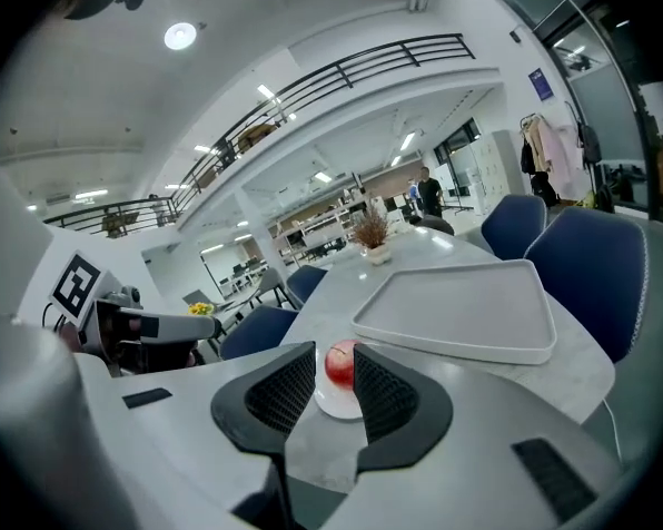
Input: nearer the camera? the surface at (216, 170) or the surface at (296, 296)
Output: Pretty sure it's the surface at (296, 296).
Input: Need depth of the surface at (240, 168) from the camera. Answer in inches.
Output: Close to 100.9 in.
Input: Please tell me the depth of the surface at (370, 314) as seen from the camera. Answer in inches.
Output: It's 16.0 in away.
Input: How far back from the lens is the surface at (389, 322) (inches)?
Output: 13.8 in from the camera.
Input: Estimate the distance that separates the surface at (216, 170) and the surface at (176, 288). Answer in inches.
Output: 150.6 in or so.
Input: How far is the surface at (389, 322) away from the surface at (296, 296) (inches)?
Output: Approximately 21.0 in.
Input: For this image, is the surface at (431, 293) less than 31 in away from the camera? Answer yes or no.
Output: Yes.
